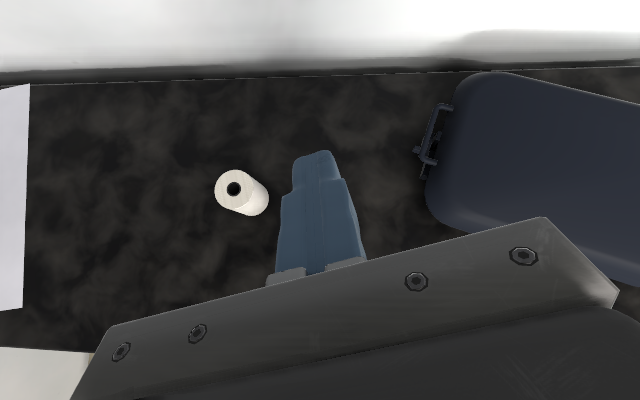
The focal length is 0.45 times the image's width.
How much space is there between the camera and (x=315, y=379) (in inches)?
2.05

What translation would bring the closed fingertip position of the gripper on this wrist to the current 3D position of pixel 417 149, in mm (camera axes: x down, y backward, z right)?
(-38, -162, 105)

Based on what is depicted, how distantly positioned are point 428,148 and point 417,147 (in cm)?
1.1

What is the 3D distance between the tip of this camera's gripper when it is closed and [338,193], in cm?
4.3

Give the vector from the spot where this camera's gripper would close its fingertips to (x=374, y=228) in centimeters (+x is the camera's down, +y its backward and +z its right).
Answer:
(4.7, -17.8, 6.2)

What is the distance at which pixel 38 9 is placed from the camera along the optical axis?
316mm

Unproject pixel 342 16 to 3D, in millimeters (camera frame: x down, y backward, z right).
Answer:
(-192, -313, 24)

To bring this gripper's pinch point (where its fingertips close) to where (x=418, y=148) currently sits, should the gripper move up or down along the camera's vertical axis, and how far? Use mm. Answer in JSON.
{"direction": "up", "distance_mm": 39}

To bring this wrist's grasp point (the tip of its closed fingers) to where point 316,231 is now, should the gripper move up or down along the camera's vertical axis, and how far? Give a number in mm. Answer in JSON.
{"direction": "down", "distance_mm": 26}

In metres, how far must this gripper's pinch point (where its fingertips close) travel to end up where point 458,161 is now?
0.184

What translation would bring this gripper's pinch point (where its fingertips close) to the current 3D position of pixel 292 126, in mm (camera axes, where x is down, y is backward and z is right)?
(-74, -209, -32)

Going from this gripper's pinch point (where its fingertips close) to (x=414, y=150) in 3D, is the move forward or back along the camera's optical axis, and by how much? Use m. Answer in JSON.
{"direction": "forward", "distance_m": 0.165}

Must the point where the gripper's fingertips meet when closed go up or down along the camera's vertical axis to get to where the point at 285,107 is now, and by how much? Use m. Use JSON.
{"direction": "up", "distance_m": 0.098}

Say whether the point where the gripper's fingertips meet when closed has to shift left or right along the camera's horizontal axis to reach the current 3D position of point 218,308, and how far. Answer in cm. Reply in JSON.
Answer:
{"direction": "left", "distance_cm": 2.3}

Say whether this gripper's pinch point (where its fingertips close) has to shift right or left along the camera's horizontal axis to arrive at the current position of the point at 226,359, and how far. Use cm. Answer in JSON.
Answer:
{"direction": "left", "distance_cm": 1.8}

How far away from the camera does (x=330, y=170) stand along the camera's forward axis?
0.428 feet

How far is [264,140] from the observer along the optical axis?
0.363 meters

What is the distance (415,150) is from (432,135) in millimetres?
24

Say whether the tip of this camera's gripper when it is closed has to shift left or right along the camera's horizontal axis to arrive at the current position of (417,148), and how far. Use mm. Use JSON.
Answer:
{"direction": "right", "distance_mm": 105}
